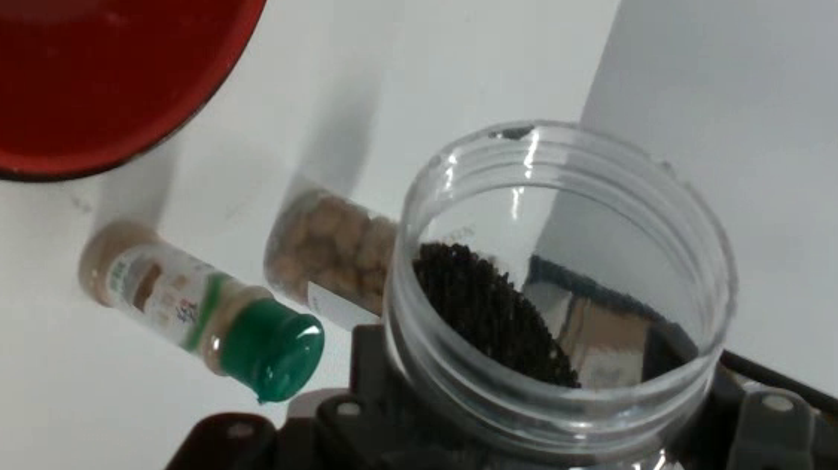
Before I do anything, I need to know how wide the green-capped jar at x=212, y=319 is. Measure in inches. about 1.3 inches
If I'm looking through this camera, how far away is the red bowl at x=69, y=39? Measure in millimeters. about 294 millimeters
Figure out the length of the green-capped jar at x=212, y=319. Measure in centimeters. about 10.7 centimeters
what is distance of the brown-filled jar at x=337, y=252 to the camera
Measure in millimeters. about 461 millimeters
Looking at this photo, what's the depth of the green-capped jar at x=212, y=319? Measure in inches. about 13.3 inches
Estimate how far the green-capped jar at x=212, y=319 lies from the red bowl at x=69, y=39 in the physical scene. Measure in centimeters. about 11.1 centimeters
